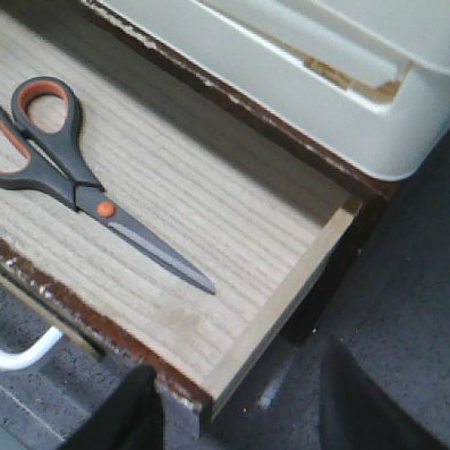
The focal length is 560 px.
From this vantage point, how far off is the white bar handle at (3, 359) in m? Roughly is fine.
Answer: It's 0.25m away.
If the gripper were to line up with the white bar handle at (3, 359), would it shift left or right?
Answer: Pretty sure it's left.
